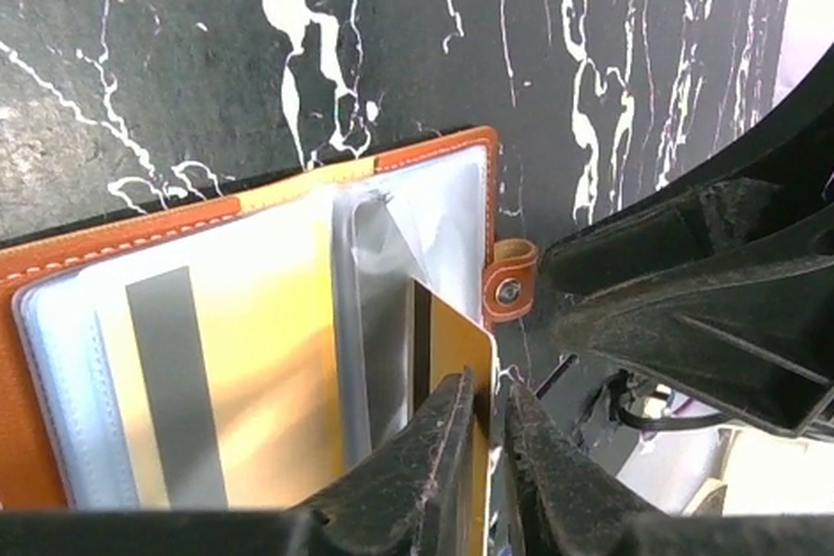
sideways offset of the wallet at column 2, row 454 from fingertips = Left: 3.1 in
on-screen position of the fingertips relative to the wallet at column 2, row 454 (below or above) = Above
